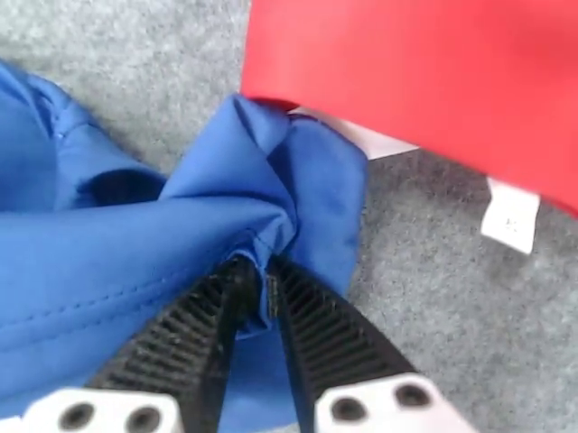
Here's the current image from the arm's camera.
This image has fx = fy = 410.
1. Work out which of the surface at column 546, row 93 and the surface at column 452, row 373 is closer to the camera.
the surface at column 546, row 93
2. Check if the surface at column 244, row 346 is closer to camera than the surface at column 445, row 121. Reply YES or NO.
NO
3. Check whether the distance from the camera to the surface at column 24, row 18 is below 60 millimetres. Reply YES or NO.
NO
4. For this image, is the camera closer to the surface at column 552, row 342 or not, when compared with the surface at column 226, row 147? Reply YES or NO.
NO
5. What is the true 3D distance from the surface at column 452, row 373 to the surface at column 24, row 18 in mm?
about 197 millimetres
